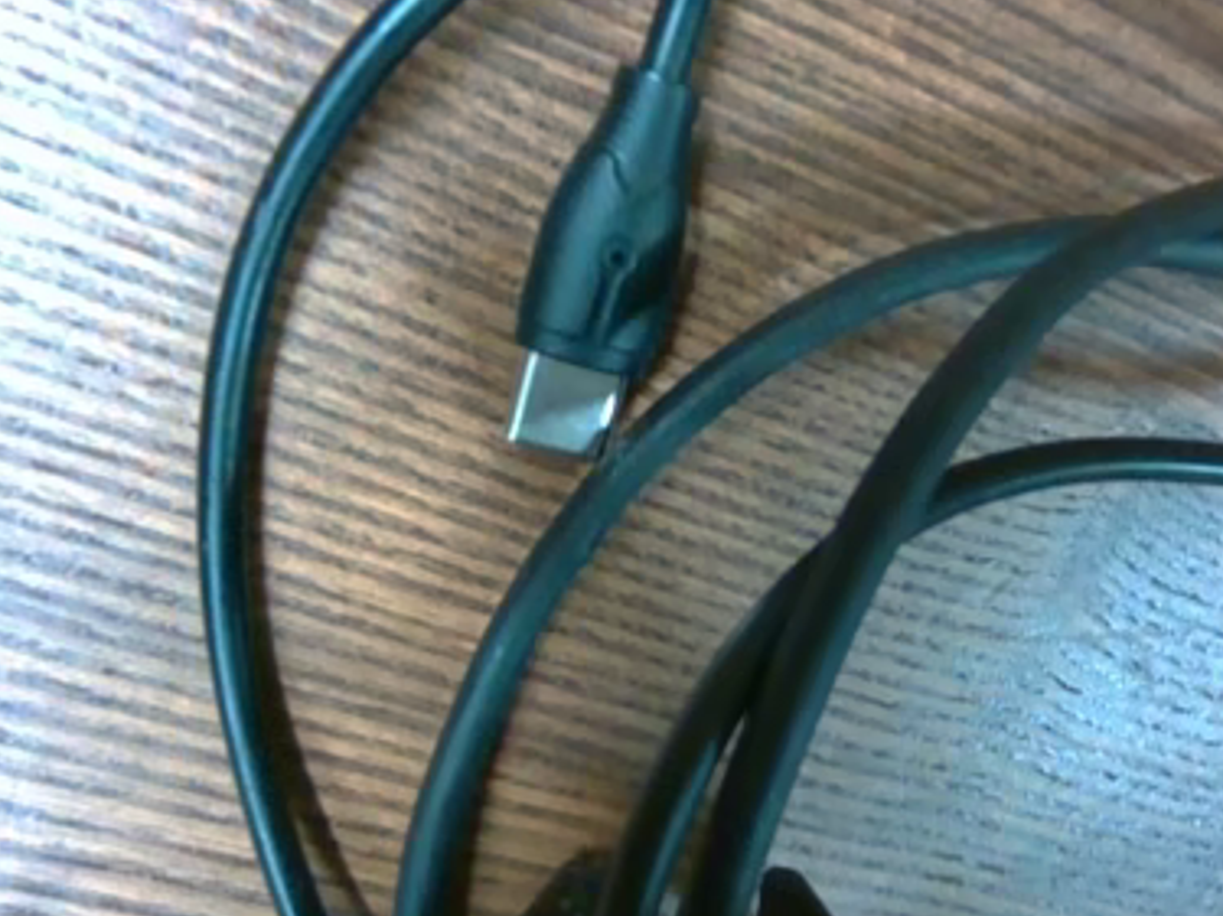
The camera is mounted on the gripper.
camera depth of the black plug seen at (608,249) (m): 0.078
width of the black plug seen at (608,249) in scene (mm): 11
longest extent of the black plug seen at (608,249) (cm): 2.9
